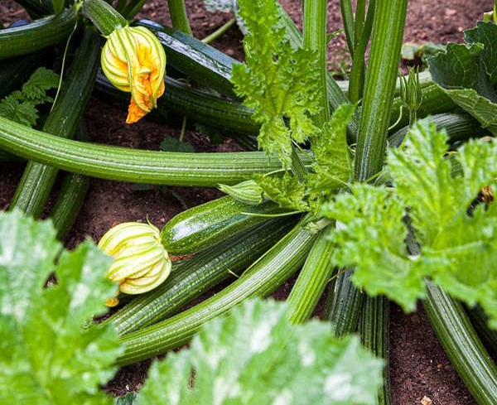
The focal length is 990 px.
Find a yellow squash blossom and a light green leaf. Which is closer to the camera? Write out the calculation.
Yellow squash blossom: pixel (135, 67), depth ≈ 106.4 cm
Light green leaf: pixel (424, 224), depth ≈ 80.6 cm
Comparison: 80.6 < 106.4
Answer: light green leaf
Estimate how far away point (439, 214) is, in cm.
79.4
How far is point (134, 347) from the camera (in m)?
1.004
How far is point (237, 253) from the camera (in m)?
1.108
